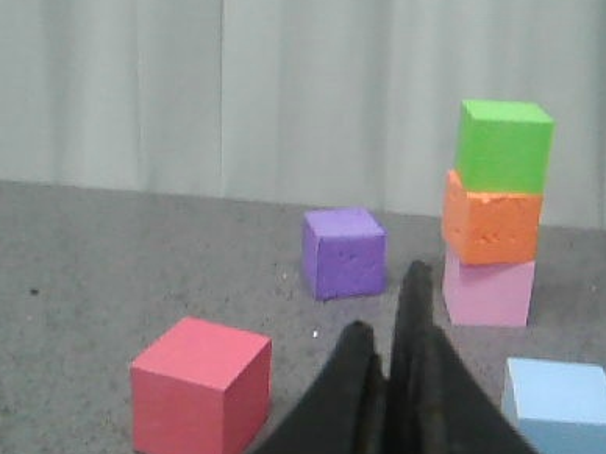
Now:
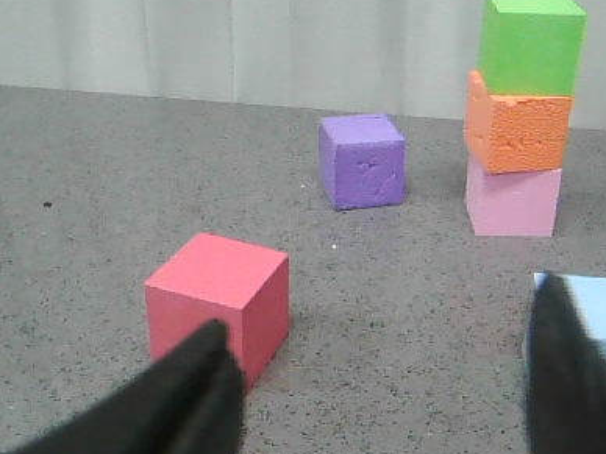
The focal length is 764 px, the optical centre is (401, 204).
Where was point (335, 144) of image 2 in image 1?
[318, 237]
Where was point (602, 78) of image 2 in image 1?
[572, 179]
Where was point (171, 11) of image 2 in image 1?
[164, 111]
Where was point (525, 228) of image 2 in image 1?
[500, 318]
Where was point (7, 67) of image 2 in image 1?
[1, 162]
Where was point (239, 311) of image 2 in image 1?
[221, 392]
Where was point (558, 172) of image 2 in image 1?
[531, 265]
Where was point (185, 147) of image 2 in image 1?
[171, 239]
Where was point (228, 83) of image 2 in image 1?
[216, 179]
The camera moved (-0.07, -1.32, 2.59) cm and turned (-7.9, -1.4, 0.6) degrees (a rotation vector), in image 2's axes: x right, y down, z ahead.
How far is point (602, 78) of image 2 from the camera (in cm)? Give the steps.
Match in image 1: (572, 179)
Lens distortion: small
With the camera's turn undone = (572, 179) rotated by (7.9, 1.4, -0.6) degrees = (594, 70)
Disparity in x = 594 - 602 = -8 px, too small to triangulate
Depth ≈ 79.8 cm
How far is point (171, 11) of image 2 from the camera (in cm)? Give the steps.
Match in image 1: (164, 111)
Lens distortion: small
With the camera's turn undone = (164, 111) rotated by (7.9, 1.4, -0.6) degrees = (177, 5)
Disparity in x = 177 - 171 = 6 px, too small to triangulate
Depth ≈ 79.4 cm
